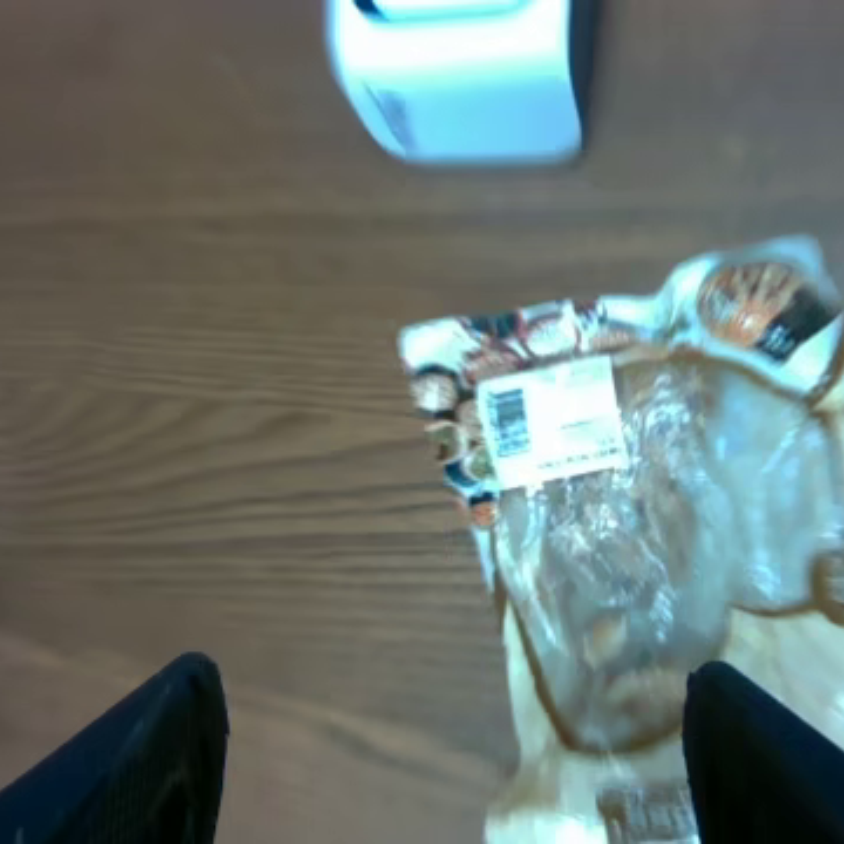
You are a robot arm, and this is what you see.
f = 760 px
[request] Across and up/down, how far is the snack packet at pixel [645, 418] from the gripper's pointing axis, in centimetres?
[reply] 6.3 right / 4.8 down
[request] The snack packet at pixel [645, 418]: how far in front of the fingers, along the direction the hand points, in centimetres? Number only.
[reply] 19.0
